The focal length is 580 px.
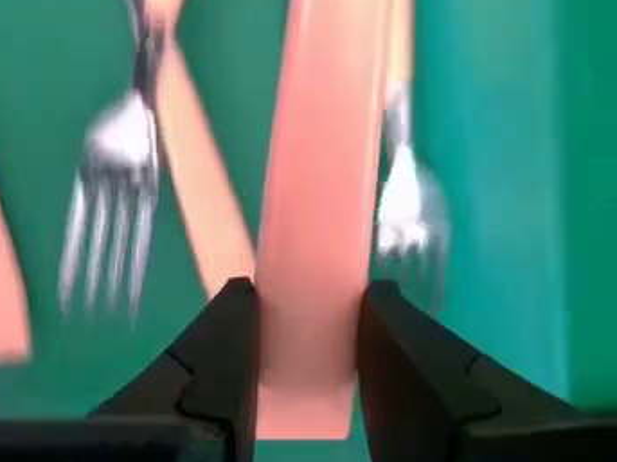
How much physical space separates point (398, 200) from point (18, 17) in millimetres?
145

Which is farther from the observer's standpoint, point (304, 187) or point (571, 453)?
point (304, 187)

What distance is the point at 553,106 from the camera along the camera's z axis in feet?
0.711

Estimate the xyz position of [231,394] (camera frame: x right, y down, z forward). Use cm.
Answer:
(-0.9, 1.8, 6.5)

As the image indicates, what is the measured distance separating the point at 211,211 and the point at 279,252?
0.112 m

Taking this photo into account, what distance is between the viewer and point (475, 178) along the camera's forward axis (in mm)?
220

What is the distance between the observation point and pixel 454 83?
0.208 metres

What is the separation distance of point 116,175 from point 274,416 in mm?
126

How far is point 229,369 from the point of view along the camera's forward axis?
70mm

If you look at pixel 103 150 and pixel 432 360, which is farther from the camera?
pixel 103 150

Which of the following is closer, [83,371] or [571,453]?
[571,453]

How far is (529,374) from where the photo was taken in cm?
25.0

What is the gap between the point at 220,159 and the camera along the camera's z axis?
201mm

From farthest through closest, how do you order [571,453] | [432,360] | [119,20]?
[119,20], [432,360], [571,453]

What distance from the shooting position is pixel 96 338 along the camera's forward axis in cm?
21.2

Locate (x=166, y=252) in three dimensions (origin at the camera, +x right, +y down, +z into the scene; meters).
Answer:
(-0.052, 0.008, 0.207)

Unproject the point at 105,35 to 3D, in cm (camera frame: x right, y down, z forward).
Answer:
(-6.7, -6.4, 18.1)

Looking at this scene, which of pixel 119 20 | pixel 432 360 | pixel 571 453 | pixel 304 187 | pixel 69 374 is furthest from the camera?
pixel 69 374

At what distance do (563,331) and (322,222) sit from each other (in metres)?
0.184

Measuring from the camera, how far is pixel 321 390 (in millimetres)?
98

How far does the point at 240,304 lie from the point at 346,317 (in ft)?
0.062

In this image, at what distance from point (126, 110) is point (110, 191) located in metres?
0.029

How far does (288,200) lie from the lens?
9.7cm
